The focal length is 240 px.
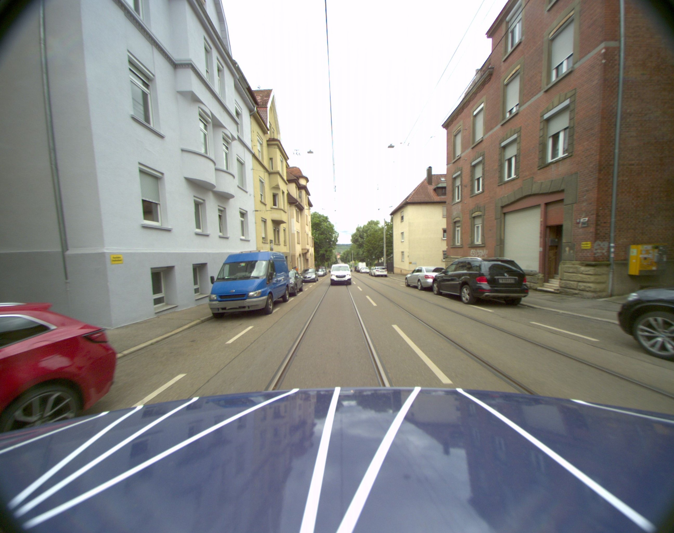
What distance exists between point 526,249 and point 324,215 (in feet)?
187

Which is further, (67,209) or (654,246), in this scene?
(654,246)

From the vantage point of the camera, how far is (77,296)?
606 centimetres

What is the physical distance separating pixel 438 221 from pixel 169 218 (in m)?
28.8

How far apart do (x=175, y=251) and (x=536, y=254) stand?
15.4m

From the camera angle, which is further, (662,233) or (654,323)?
(662,233)

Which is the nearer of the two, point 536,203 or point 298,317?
point 298,317

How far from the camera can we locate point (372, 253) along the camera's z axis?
6699 cm

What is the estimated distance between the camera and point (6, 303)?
6089mm

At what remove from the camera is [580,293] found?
8715 mm

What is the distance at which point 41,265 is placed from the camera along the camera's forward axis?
6.03 m

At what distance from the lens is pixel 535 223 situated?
35.8ft

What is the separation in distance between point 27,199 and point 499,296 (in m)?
13.6

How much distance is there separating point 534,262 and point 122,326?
15.9m

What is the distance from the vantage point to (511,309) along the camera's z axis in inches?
336

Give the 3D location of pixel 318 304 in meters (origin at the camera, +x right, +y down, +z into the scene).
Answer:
(-0.90, 1.59, 10.57)

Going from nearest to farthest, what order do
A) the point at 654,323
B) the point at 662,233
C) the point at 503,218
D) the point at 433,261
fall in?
the point at 654,323 < the point at 662,233 < the point at 503,218 < the point at 433,261

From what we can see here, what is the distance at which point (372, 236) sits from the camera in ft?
223

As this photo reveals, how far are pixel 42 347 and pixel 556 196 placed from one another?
568 inches

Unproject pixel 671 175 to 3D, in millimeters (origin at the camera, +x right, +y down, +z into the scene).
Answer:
(11193, -3134, 7959)

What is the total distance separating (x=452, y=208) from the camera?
1844cm

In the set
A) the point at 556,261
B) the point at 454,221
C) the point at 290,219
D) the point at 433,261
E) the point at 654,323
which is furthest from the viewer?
the point at 290,219

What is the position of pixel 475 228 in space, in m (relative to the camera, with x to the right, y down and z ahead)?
(9.08, -2.68, 15.62)
